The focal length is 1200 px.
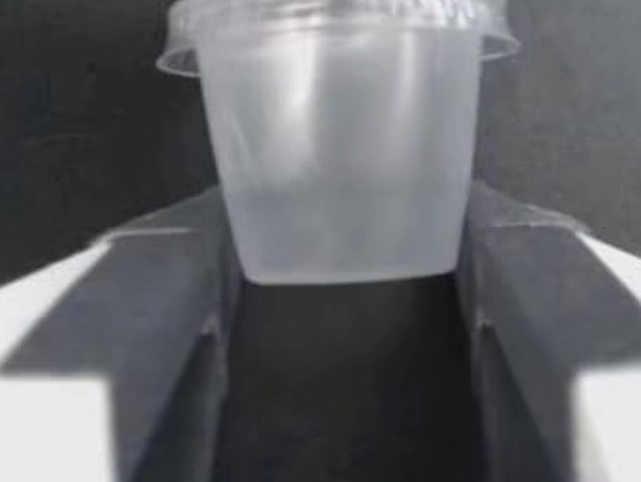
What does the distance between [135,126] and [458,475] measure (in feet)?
0.201

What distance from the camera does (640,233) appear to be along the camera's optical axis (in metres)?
0.161

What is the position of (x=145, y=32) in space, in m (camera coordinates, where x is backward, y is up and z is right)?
(-0.163, 0.029, -0.024)

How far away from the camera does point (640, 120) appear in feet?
0.544

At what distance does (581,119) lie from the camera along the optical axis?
0.165m

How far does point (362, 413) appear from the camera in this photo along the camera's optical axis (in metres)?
0.150

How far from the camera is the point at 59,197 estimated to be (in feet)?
0.510

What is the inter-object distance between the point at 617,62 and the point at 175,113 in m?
0.063

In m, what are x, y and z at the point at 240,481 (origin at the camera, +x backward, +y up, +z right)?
(-0.147, -0.029, -0.010)

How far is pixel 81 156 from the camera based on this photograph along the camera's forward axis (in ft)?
0.516

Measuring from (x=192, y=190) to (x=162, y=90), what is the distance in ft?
0.049

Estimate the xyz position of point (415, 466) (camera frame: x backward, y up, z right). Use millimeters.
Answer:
(-149, -28, 12)

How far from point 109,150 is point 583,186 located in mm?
64

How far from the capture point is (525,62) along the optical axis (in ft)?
0.547

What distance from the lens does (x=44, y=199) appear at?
155 mm

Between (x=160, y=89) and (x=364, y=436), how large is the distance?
0.053m

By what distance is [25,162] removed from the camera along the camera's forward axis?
6.16 inches

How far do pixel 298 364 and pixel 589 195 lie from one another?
1.81 inches
